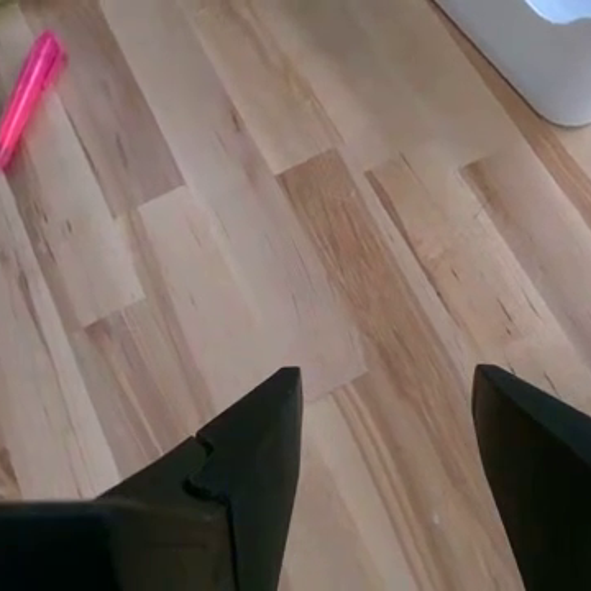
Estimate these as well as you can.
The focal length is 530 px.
sideways and up-down gripper shift to the pink marker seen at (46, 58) (millimetres; use signs: + is left and down) ... [184, -77]
camera-to-pink marker distance (millimetres) ... 307
